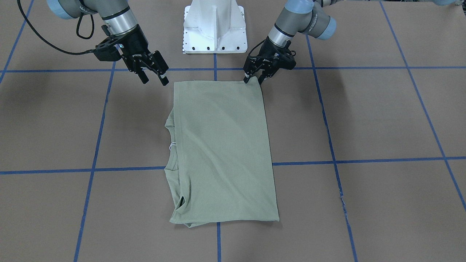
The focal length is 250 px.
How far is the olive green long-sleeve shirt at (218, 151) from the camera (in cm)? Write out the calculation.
Real span: about 35.0 cm
Edge pixels: (166, 155), (270, 147)
Span in pixels = sqrt((270 - 166)^2 + (155 - 147)^2) = 104 px
Distance from the camera = focal length * real span / span in pixels = 250 * 35.0 / 104 = 84.1 cm
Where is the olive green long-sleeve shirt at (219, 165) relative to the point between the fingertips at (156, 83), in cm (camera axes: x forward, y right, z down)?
3.0, 19.3, 25.8
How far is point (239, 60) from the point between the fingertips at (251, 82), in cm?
13.0
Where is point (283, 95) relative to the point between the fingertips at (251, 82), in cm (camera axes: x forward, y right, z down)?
1.0, 12.1, 4.8
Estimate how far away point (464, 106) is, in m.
0.978
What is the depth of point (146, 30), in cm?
107.1
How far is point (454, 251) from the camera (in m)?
0.755
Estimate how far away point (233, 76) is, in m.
0.986
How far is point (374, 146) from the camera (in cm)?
88.9
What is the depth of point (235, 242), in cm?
73.9
